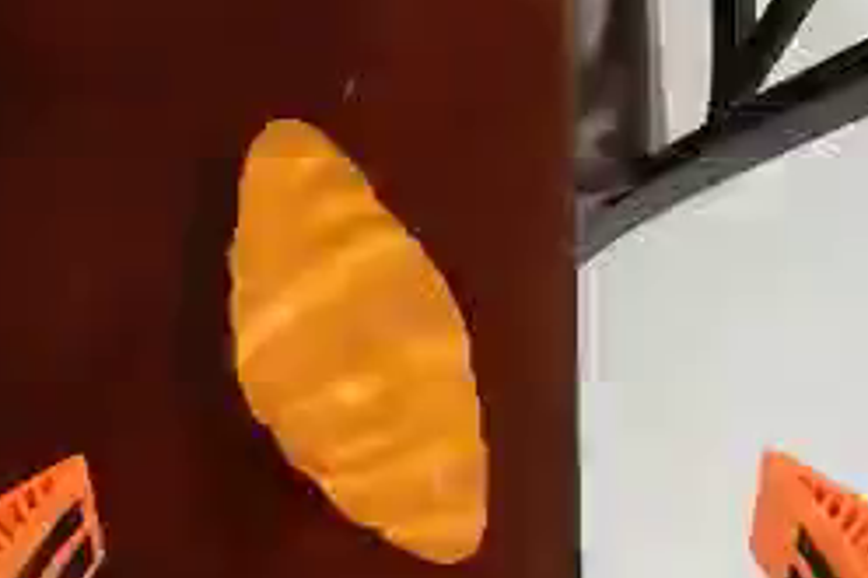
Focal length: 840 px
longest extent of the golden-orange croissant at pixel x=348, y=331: 12 cm
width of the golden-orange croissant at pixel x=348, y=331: 7 cm
